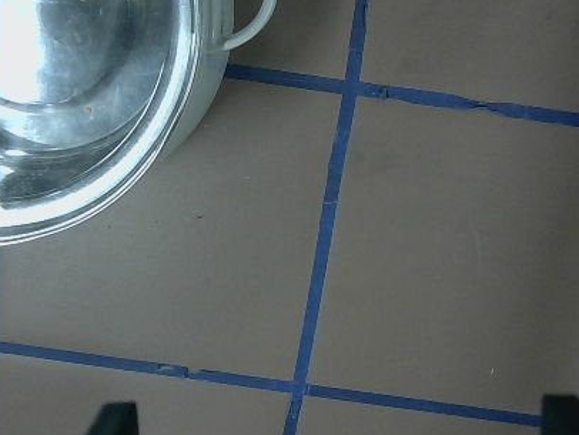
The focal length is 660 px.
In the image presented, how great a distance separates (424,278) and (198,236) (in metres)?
0.169

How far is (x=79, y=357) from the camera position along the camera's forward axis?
0.522 meters

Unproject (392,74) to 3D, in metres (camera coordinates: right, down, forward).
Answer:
(0.071, -0.097, 0.448)

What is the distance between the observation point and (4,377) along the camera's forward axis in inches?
20.81

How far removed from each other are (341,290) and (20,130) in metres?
0.249

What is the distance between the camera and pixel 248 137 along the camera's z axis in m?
0.464

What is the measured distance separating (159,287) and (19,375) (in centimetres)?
13.7

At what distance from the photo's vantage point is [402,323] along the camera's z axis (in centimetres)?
50.6

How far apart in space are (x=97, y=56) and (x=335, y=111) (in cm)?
16.2

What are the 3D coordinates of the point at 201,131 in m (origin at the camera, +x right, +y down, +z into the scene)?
(-0.062, -0.060, 0.463)

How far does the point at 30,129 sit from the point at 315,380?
0.920 feet

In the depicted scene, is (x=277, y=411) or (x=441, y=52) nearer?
(x=441, y=52)

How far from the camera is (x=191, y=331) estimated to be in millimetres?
512

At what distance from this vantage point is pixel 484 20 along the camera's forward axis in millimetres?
436

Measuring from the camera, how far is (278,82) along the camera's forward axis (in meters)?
0.451

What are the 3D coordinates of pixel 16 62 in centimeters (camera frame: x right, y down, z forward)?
(-16.3, -9.3, 39.1)

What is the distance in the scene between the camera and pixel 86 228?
488mm

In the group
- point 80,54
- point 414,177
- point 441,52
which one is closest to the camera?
point 80,54

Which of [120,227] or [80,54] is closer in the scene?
[80,54]

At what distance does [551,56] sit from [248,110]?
0.208 meters

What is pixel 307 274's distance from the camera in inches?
19.52

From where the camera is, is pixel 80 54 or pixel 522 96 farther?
pixel 522 96

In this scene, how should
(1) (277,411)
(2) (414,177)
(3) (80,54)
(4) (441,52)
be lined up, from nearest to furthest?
(3) (80,54) → (4) (441,52) → (2) (414,177) → (1) (277,411)
